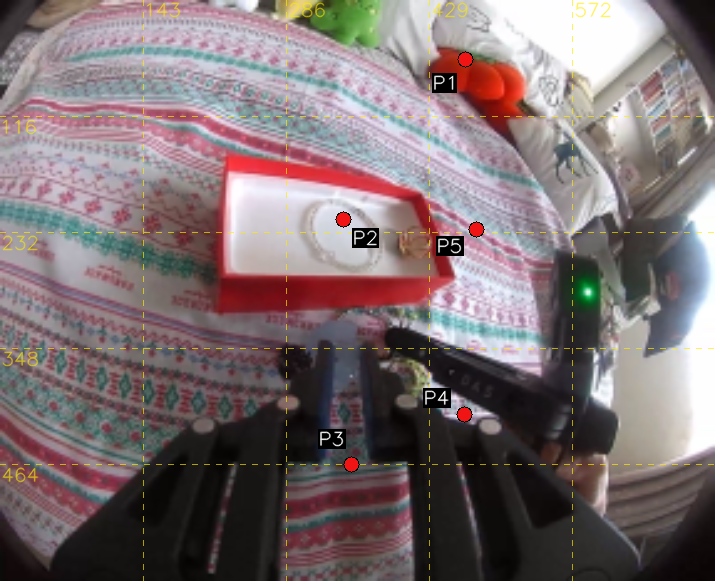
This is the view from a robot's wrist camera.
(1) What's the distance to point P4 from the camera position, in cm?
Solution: 23.1 cm
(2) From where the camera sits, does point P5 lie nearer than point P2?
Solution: No
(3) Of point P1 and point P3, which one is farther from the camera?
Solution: Point P1
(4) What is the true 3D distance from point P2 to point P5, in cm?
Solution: 24.6 cm
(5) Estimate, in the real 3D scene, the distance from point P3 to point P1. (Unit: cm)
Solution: 93.5 cm
